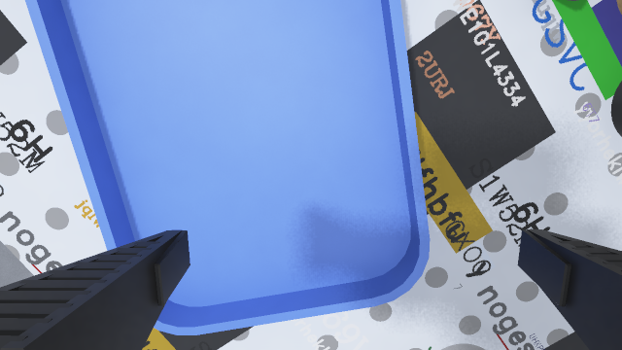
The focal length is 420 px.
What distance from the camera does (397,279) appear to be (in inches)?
9.68

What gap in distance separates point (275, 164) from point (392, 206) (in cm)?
7.3

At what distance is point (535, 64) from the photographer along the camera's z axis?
23.2 cm

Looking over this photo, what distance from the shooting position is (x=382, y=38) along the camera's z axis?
0.226 m

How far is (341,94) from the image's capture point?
233mm

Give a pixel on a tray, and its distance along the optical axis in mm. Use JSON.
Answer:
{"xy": [248, 147], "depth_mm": 241}

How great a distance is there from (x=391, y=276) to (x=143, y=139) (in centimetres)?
16.5

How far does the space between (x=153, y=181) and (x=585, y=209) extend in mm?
258

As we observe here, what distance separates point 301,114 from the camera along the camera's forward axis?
0.775 ft

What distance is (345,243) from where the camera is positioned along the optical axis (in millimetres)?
255

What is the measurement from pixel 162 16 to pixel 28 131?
104 millimetres

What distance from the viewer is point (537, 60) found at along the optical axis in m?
0.232

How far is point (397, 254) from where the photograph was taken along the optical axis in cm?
25.7

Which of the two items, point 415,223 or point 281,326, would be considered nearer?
point 415,223

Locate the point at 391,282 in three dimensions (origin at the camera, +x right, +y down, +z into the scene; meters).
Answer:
(0.047, 0.063, 0.247)

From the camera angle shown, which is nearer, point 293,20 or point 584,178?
point 293,20

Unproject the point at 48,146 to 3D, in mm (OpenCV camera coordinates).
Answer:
(-152, -17, 244)
